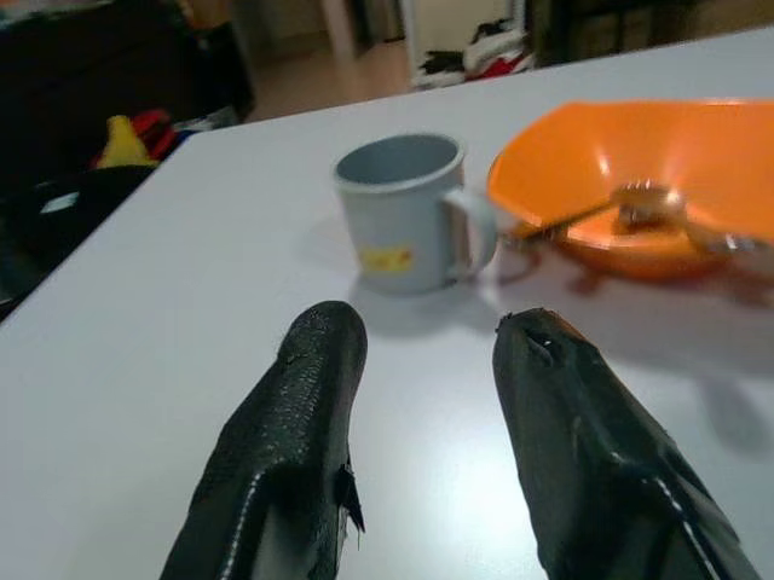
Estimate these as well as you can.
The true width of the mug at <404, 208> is 81 mm.
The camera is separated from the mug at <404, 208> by 276 mm.
